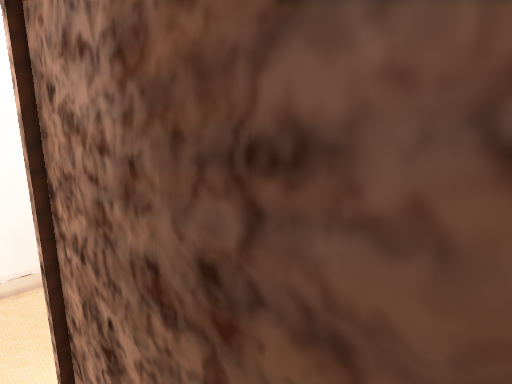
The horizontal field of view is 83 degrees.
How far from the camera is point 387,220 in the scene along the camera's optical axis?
0.113m

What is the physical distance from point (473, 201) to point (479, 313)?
38 mm

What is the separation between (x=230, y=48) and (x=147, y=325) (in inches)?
10.01

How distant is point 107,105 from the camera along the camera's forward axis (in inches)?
10.55

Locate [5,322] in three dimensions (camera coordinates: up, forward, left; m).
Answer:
(-0.549, 1.217, 1.055)

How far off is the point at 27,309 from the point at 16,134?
0.819m

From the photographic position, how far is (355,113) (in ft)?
0.378

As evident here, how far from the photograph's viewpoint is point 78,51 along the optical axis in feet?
0.973

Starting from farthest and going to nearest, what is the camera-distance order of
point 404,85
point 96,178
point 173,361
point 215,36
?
point 96,178
point 173,361
point 215,36
point 404,85

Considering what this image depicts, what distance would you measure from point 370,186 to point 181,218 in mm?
140

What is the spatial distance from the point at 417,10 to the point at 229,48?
0.301 feet

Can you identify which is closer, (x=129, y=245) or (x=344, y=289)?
(x=344, y=289)

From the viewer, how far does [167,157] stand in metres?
0.212

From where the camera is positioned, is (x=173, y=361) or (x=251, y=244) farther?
(x=173, y=361)

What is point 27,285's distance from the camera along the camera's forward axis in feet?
4.821

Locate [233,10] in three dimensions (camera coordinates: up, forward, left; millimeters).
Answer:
(94, 150, 12)

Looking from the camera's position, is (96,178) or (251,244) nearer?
(251,244)

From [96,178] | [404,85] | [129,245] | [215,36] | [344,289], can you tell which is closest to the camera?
[404,85]

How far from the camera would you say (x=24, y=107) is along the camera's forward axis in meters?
0.423

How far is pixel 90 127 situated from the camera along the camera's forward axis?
0.303 meters

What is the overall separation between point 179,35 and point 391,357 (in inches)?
8.15

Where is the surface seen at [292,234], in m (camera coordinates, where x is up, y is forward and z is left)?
(-0.021, 0.145, -0.018)

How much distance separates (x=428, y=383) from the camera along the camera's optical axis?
0.111m
